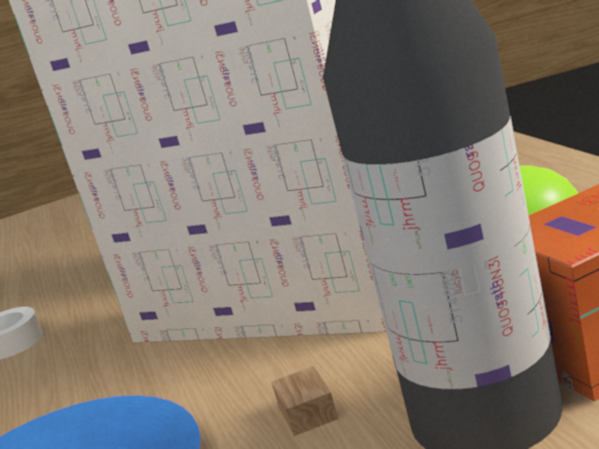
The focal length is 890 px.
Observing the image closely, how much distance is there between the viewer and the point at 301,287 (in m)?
0.562

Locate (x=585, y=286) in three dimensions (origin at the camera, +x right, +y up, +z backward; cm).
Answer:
(13.3, -2.9, -41.4)

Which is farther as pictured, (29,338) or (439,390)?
(29,338)

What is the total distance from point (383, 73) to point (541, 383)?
16.5 cm

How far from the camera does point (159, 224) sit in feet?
1.911

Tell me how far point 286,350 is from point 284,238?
7.3 cm

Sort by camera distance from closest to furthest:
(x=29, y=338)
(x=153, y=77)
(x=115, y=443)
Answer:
1. (x=115, y=443)
2. (x=153, y=77)
3. (x=29, y=338)

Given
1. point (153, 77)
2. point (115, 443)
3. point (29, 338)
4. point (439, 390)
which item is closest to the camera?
point (439, 390)

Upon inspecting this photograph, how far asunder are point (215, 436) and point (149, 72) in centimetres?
21.9

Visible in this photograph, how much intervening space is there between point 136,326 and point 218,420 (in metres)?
0.144

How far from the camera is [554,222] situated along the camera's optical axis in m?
0.458

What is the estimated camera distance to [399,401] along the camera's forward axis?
1.568ft

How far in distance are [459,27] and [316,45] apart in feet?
0.484

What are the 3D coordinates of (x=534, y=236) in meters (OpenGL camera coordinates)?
(0.119, -0.006, -0.448)

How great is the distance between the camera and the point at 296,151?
1.717 feet

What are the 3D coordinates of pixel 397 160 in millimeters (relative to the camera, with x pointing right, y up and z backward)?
(40, 26, -366)

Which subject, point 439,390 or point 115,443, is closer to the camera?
point 439,390

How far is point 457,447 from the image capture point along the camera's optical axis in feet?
1.365

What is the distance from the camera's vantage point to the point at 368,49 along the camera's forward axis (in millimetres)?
357

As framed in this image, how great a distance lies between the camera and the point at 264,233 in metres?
0.556

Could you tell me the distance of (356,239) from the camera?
1.751 ft

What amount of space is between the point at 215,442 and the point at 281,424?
0.122ft

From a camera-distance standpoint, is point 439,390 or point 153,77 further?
point 153,77
